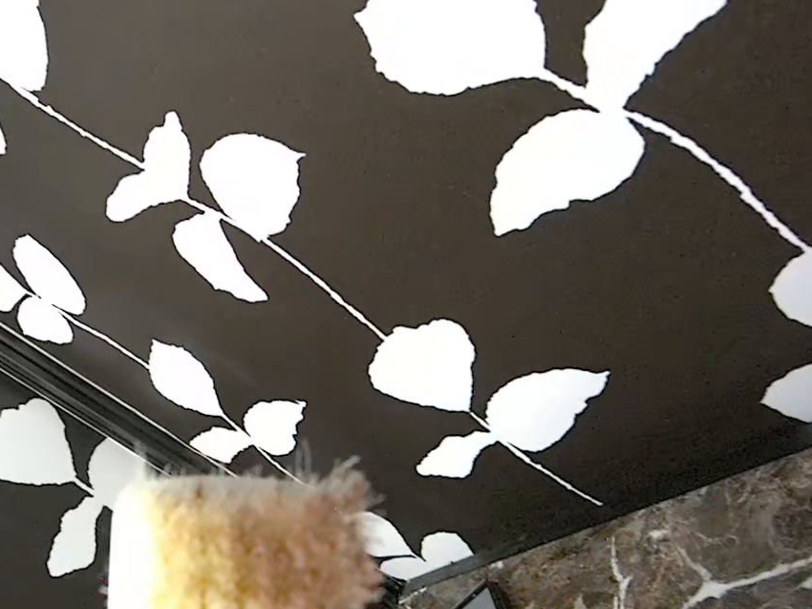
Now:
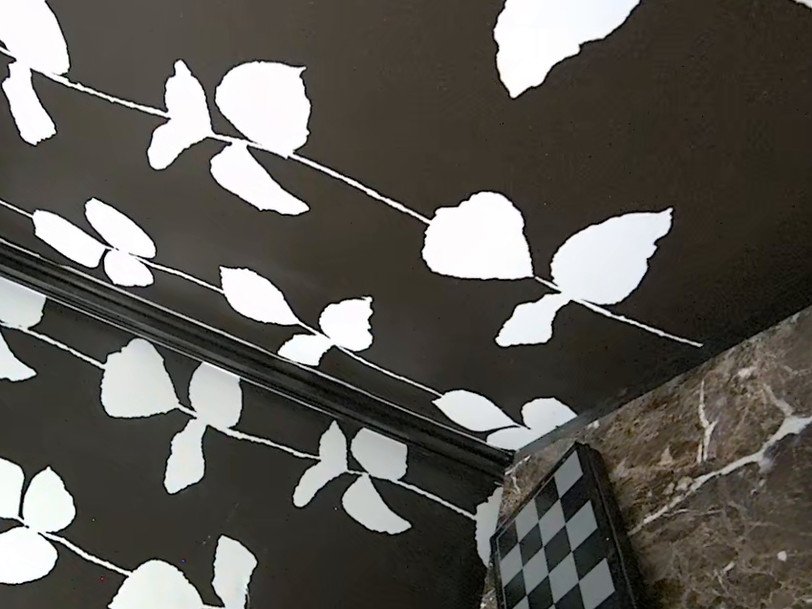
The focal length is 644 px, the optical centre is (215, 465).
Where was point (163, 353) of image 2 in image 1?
[65, 419]
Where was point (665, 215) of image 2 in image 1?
[601, 377]
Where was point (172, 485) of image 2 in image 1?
[56, 567]
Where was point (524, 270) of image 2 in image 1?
[462, 403]
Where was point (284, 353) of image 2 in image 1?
[196, 443]
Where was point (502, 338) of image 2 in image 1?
[423, 467]
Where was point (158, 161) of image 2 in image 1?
[116, 212]
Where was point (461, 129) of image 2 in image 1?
[440, 253]
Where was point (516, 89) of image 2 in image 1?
[501, 228]
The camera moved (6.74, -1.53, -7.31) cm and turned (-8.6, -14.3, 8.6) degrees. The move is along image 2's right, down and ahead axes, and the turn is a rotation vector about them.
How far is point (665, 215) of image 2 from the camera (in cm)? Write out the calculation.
Same point in image 1: (601, 377)
Lens distortion: small, but non-square pixels can throw off triangulation
Depth by eye: about 46.5 cm
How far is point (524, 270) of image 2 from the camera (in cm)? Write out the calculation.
Same point in image 1: (462, 403)
Lens distortion: small, but non-square pixels can throw off triangulation
Depth by eye: about 55.5 cm
